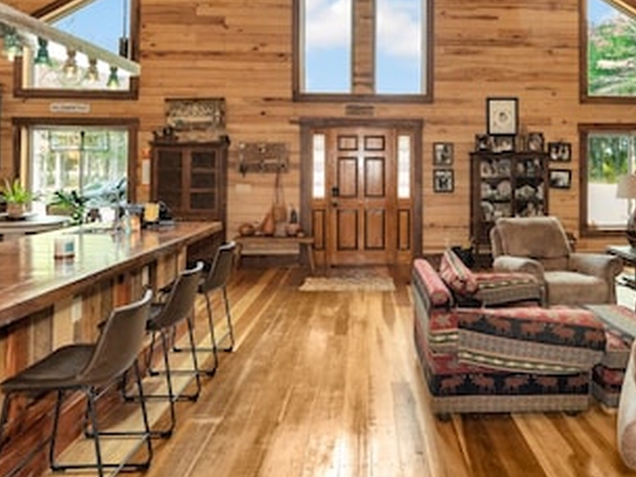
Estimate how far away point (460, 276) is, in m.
3.568
